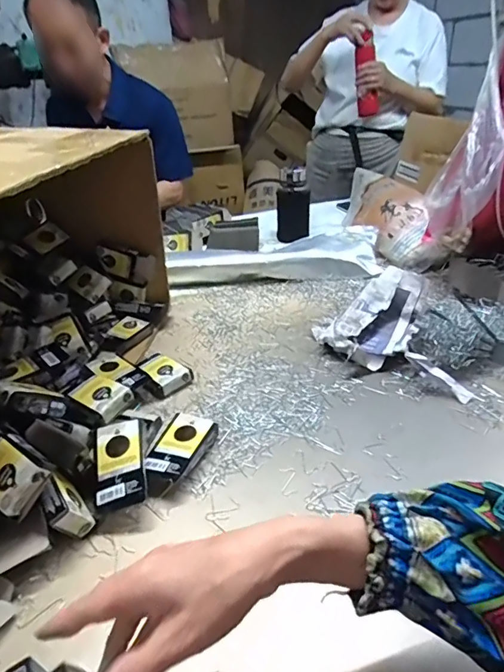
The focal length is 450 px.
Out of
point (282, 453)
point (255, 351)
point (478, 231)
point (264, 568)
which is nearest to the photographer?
point (264, 568)

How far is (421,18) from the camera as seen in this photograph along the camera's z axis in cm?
138.6

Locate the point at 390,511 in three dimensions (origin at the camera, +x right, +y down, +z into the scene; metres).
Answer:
(0.087, 0.110, 0.283)

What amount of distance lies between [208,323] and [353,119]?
40.26 inches

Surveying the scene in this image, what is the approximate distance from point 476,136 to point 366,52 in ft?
2.741

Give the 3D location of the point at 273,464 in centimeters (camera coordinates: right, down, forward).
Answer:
(2.4, 14.3, 50.5)

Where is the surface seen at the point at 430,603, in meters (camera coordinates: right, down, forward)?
(0.102, 0.152, 0.258)

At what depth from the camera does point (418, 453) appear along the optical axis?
51.4cm

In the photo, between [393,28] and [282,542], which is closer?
[282,542]

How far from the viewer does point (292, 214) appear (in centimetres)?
113.5

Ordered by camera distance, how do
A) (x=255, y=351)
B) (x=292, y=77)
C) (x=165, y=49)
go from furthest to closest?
1. (x=165, y=49)
2. (x=292, y=77)
3. (x=255, y=351)

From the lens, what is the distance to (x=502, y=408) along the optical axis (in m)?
0.563

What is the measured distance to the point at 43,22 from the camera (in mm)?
1077

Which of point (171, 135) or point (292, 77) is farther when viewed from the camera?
point (292, 77)

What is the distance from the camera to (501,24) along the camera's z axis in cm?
75.2

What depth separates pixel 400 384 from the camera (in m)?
0.616

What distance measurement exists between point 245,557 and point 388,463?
283mm

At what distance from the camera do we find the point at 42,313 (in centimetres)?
68.8

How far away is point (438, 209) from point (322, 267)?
0.777ft

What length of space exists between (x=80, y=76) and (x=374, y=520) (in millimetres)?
1298

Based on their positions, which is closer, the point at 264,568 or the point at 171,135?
the point at 264,568

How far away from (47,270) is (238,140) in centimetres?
198.1

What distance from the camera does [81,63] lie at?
3.761ft
